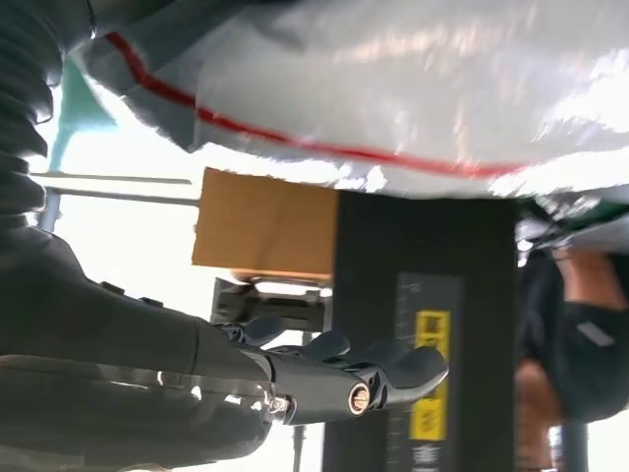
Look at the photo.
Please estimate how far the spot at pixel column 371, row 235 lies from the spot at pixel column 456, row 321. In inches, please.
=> 4 inches
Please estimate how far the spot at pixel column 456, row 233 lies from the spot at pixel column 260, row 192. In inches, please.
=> 9 inches
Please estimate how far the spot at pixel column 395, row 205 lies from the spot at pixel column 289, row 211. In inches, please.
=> 6 inches
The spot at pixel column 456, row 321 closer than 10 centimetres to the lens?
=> no
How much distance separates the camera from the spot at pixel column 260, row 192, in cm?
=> 48 centimetres
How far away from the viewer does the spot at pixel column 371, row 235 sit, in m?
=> 0.33 metres
